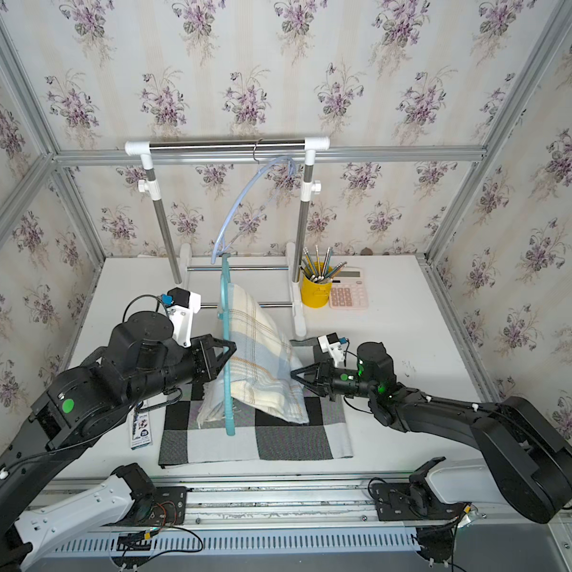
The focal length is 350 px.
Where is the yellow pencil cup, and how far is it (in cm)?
(313, 294), 103.7 cm
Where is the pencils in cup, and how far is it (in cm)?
(316, 270), 106.5 cm
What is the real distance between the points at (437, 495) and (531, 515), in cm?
21.2
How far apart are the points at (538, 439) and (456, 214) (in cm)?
82.6
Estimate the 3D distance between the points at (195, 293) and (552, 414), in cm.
86.3
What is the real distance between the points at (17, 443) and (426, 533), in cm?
77.0
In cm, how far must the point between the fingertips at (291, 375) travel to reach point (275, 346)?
9.4
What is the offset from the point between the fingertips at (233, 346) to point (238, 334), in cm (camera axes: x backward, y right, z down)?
-9.4, 0.4, -0.7
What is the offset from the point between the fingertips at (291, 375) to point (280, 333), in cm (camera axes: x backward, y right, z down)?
0.0, -2.7, -9.7
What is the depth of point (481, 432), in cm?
45.4
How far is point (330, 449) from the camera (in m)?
0.816
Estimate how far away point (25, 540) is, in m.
0.464
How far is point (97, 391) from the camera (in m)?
0.409
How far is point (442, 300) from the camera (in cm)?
114.3
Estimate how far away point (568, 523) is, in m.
0.734
